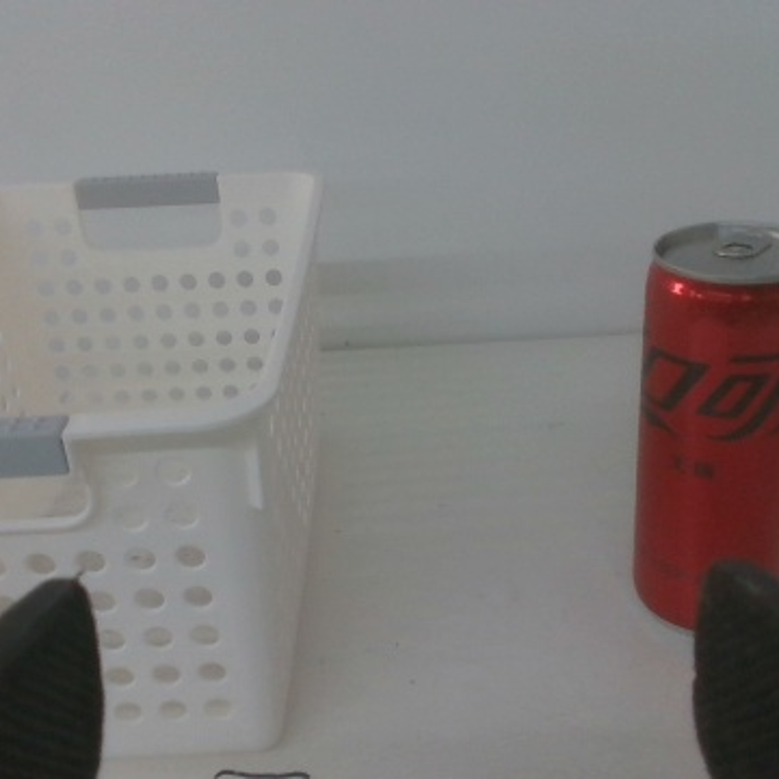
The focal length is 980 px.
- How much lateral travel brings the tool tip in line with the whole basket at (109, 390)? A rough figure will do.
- The side offset from the fingertips to the whole basket at (109, 390) works out to 14 centimeters to the left.
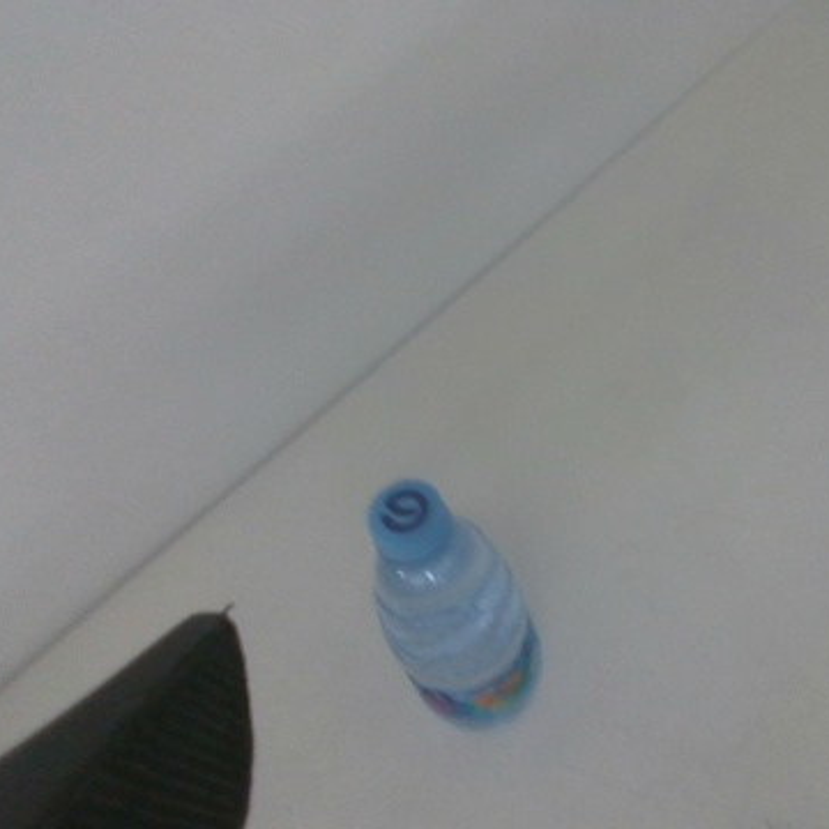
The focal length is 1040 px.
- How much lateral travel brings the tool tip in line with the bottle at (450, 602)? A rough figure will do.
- The side offset from the fingertips to the bottle at (450, 602) works out to 4 centimeters to the left.
